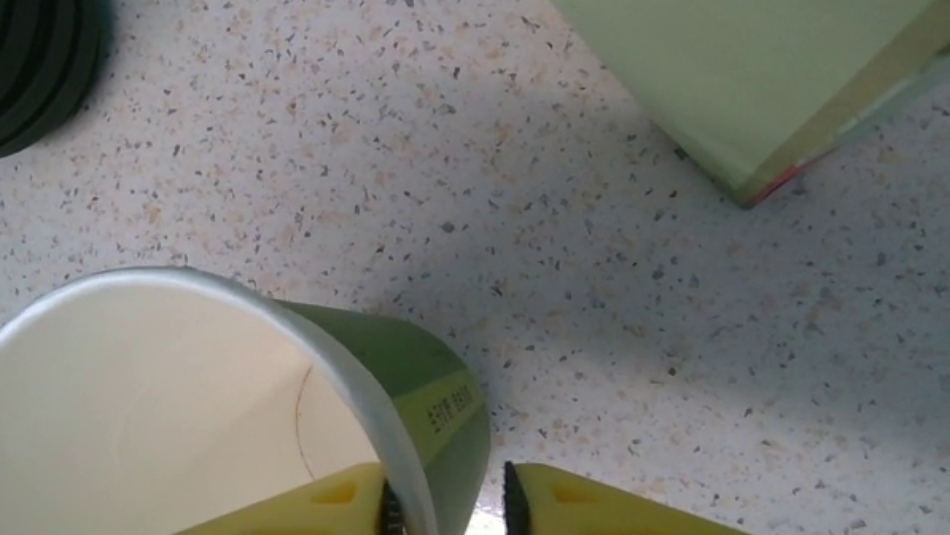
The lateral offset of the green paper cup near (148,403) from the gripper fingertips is 6.5 centimeters to the left.
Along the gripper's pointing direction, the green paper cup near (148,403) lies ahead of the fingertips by 3.8 centimeters.
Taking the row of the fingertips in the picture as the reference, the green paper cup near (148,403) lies above it.
